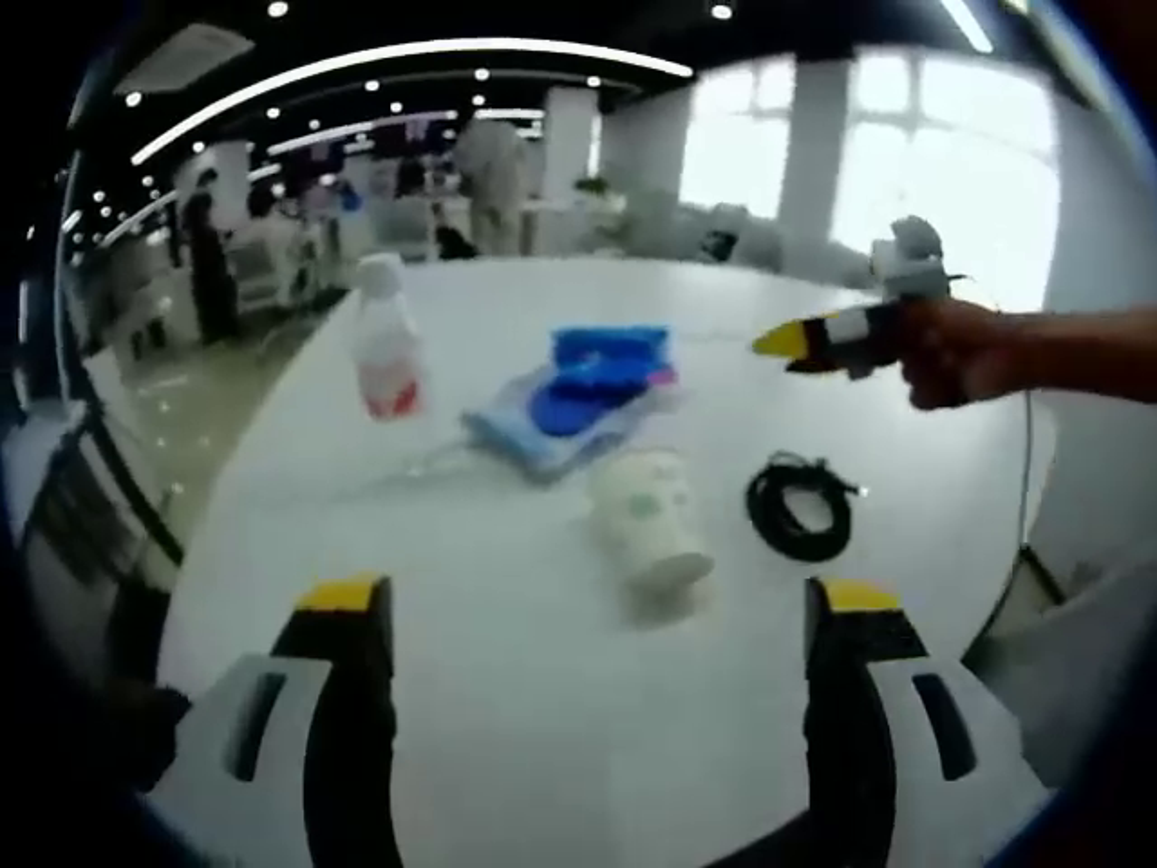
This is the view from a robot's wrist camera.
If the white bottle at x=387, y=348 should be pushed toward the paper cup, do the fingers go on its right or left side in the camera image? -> left
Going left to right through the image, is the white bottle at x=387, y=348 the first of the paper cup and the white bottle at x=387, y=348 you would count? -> yes
